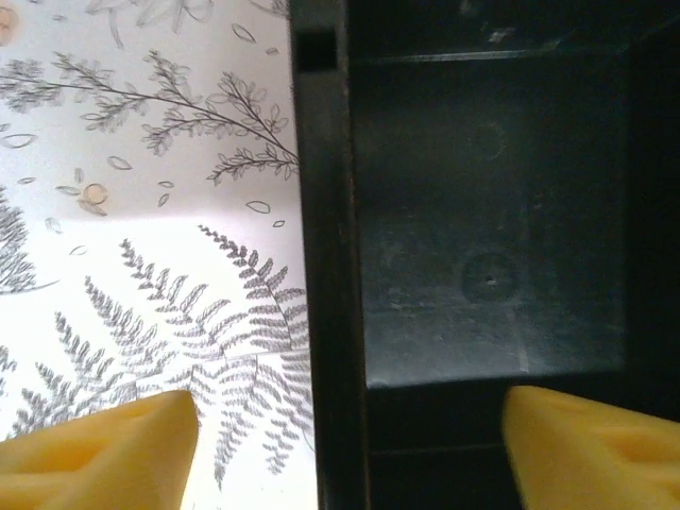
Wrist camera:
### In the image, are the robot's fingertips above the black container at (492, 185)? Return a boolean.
False.

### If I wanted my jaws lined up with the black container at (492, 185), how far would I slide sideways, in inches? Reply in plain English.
The left-right offset of the black container at (492, 185) with respect to the end effector is 2.0 in right.

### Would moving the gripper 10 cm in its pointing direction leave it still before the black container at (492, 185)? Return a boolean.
false

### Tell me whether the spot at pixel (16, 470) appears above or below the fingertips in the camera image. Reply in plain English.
The spot at pixel (16, 470) appears below the fingertips in the camera image.

